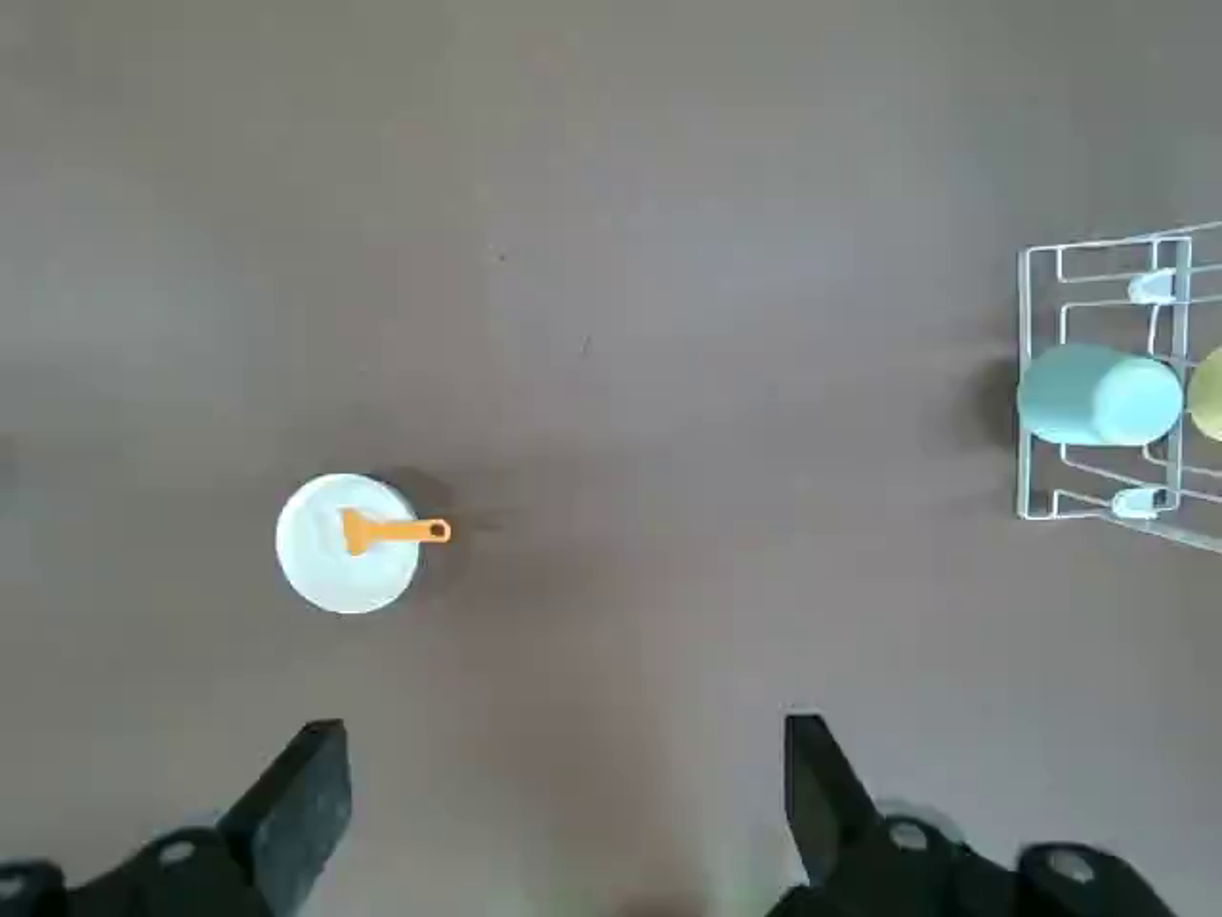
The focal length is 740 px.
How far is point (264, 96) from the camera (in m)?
0.600
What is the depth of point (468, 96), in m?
0.596
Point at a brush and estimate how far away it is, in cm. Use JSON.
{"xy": [396, 532], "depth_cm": 61.8}
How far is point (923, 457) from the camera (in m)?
0.635
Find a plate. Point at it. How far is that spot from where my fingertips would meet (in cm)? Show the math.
Where the fingertips would meet: pixel (573, 720), depth ≈ 15.6 cm
Plate: pixel (335, 543), depth ≈ 63.9 cm
Forward = object depth - fingertip depth = 63.9 - 15.6 = 48.3 cm
Right of the fingertips ≈ -23.3 cm
Down from the fingertips ≈ 1.6 cm
Distance = √(forward² + right² + down²) = √(48.3² + (-23.3)² + 1.6²) = 53.7 cm
